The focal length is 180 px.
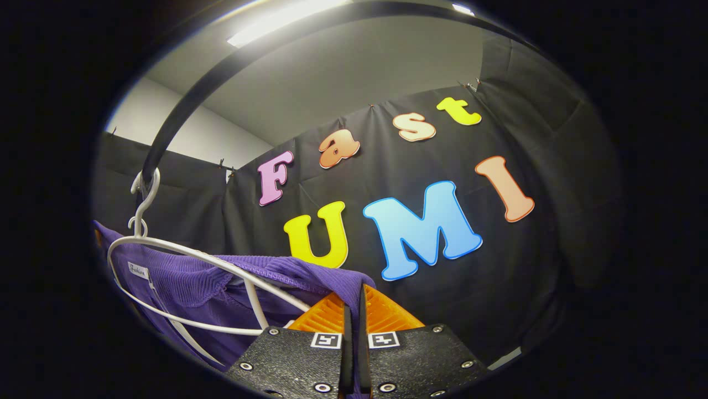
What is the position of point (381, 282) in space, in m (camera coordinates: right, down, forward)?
(0.084, 0.278, 0.500)

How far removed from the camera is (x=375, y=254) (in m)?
0.552

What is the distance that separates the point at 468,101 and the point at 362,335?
1.091 meters

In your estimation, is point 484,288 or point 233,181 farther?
point 233,181

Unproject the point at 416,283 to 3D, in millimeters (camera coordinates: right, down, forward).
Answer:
(188, 275, 467)

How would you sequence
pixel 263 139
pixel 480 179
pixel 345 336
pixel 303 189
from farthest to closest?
1. pixel 263 139
2. pixel 303 189
3. pixel 480 179
4. pixel 345 336

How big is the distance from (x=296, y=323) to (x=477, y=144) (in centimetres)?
81.8

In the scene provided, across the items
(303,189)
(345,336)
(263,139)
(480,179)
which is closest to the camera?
(345,336)

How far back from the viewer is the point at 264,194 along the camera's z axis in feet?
2.941

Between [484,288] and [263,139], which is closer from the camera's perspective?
[484,288]

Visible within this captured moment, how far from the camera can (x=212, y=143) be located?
4.481 ft

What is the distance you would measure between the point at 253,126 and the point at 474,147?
2.507m

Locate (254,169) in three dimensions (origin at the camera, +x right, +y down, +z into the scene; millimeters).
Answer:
(-670, -257, 1024)

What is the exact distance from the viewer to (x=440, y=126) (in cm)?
67.1

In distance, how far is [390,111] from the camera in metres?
0.832

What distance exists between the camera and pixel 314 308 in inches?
3.94

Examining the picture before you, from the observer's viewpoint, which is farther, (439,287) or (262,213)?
(262,213)

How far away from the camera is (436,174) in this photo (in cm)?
59.3

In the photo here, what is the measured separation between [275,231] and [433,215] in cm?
67.4

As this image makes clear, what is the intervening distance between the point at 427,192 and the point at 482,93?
78.1 centimetres

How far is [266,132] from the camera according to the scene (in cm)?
213.3

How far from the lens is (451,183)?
55.5 centimetres

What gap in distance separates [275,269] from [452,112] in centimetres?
95.8
